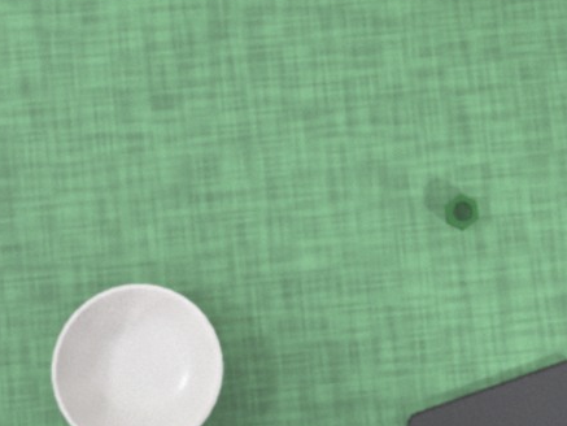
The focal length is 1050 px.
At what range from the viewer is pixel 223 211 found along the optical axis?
876 mm

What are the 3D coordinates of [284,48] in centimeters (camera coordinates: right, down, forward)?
(0.1, -13.8, 88.4)

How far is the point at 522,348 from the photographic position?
854 millimetres

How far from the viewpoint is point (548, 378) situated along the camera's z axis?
843 mm

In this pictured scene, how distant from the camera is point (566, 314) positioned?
0.854 meters

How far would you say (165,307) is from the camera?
854 millimetres

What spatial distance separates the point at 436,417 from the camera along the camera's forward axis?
2.774 ft

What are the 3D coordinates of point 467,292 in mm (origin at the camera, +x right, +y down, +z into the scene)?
(153, 66, 860)

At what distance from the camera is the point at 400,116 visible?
0.874 m

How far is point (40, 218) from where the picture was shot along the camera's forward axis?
88.3 centimetres

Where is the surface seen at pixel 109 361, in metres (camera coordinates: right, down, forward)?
(-0.140, 0.121, 0.866)

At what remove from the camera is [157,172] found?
2.890ft
